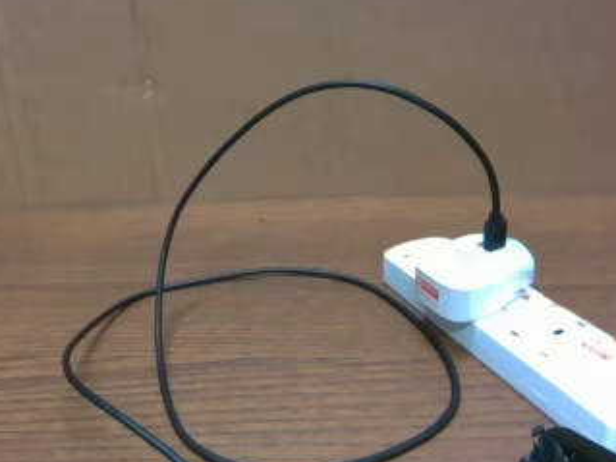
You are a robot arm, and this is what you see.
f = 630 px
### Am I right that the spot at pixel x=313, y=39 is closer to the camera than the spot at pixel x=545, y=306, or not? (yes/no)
no

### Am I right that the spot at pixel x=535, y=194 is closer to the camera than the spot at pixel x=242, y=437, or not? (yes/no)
no

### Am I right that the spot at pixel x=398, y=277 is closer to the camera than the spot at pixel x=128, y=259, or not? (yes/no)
yes

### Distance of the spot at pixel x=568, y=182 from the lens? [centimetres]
63 centimetres

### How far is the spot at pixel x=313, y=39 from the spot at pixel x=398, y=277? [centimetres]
25 centimetres

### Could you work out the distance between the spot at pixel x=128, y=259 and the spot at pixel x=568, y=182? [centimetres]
42 centimetres

